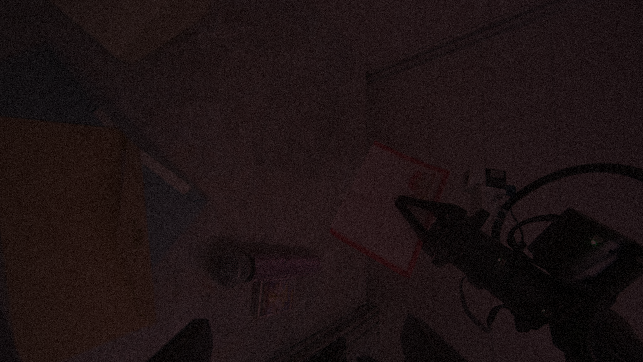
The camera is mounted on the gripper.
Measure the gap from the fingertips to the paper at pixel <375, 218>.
30.4 cm

